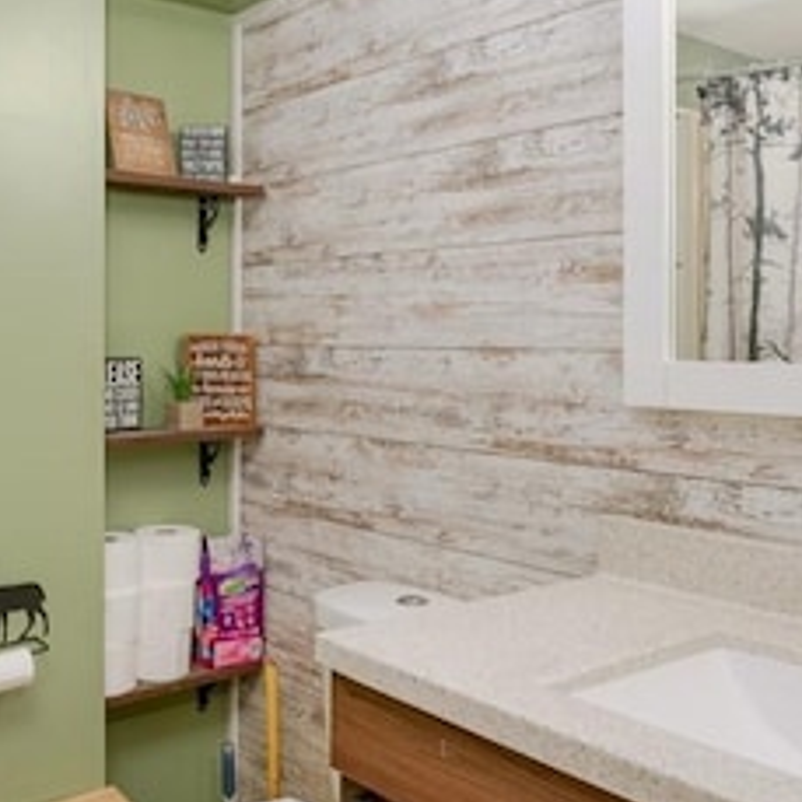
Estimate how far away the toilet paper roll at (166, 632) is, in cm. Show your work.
Opposite edges: (167, 581), (162, 683)
Physical size ≈ 22.7 cm
Size in pixels = √((167 - 162)² + (683 - 581)²) = 102 px
Focal length ≈ 970 px
Distance from the camera = focal length · physical size / size in pixels = 970 · 22.7 / 102 = 215.9 cm
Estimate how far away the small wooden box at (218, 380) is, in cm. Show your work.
Opposite edges: (218, 333), (218, 428)
Physical size ≈ 22.8 cm
Size in pixels = 428 - 333 = 95 px
Distance from the camera = focal length · physical size / size in pixels = 970 · 22.8 / 95 = 232.8 cm
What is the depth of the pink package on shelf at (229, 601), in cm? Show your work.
Opposite edges: (232, 534), (231, 667)
Physical size ≈ 31.1 cm
Size in pixels = √((232 - 231)² + (667 - 534)²) = 133 px
Distance from the camera = focal length · physical size / size in pixels = 970 · 31.1 / 133 = 226.8 cm
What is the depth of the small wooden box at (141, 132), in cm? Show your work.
Opposite edges: (139, 93), (140, 176)
Physical size ≈ 19.1 cm
Size in pixels = √((140 - 139)² + (176 - 93)²) = 83 px
Distance from the camera = focal length · physical size / size in pixels = 970 · 19.1 / 83 = 223.2 cm
